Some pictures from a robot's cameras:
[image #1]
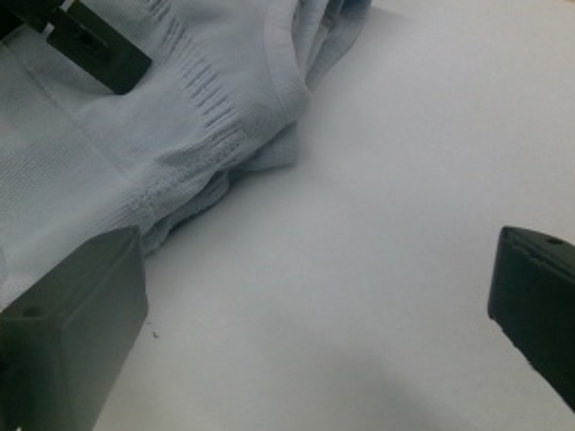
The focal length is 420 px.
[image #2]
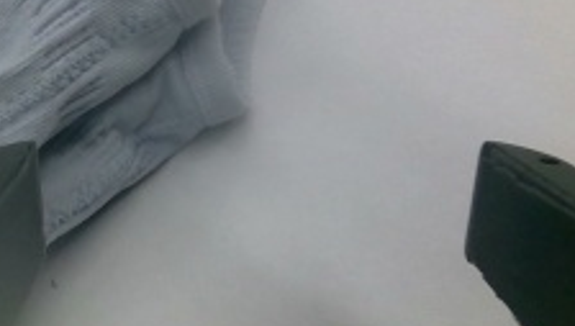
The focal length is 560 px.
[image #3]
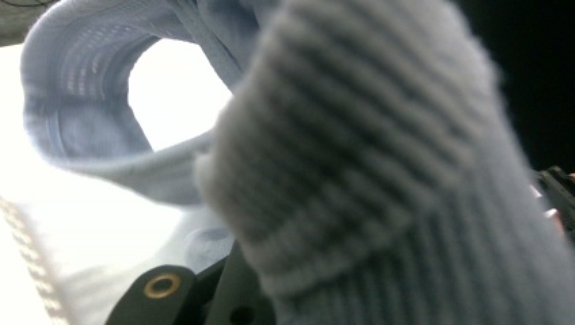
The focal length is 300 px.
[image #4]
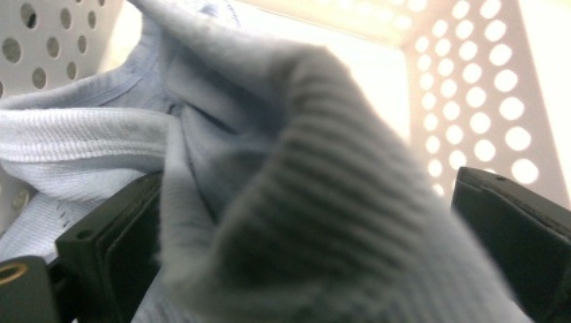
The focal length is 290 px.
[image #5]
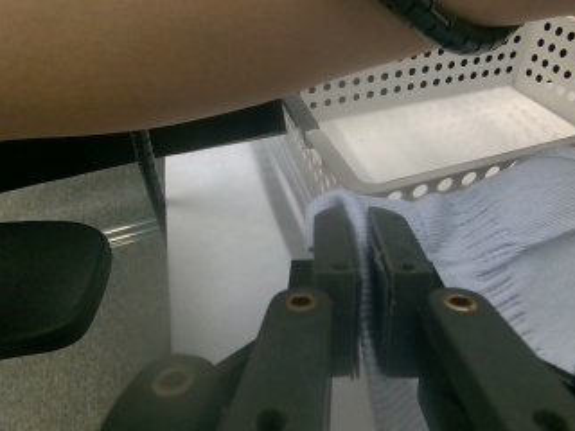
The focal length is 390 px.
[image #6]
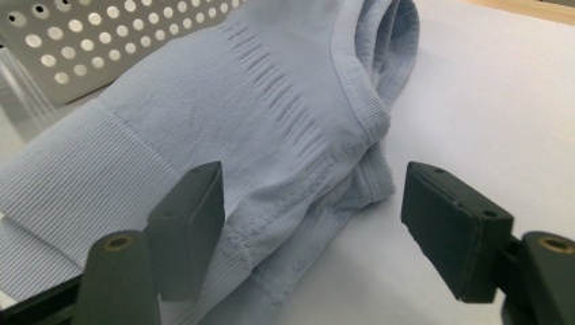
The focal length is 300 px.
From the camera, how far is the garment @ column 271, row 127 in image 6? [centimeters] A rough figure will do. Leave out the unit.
13

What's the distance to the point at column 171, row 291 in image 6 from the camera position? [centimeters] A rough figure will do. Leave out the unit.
7

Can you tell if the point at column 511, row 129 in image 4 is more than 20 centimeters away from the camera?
nope

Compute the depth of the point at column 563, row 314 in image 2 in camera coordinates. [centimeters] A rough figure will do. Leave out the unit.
8

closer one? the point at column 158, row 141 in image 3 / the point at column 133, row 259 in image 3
point at column 133, row 259 in image 3

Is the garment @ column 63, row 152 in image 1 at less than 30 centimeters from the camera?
yep

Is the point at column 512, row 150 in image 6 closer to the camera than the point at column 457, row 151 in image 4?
nope

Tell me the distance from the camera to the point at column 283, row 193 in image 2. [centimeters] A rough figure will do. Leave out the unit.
17

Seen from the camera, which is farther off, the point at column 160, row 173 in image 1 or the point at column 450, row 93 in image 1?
point at column 450, row 93 in image 1

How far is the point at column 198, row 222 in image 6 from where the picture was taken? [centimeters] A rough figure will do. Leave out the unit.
7

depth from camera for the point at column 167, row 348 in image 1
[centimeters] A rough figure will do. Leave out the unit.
15

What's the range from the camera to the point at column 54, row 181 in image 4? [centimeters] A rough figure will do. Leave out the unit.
9

